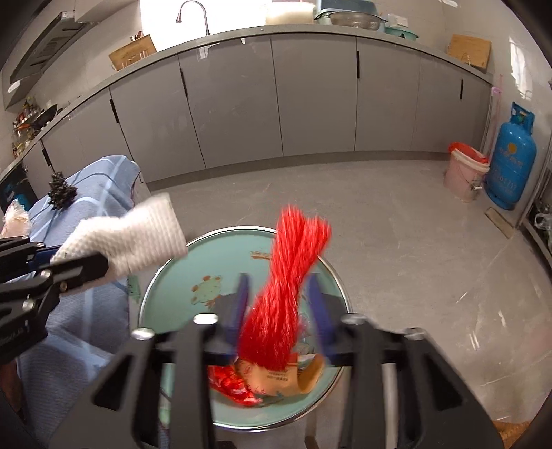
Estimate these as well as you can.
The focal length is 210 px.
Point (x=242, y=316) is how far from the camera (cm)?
Around 8.6 centimetres.
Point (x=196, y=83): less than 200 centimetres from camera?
Yes.
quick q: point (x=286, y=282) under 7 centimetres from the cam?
No.
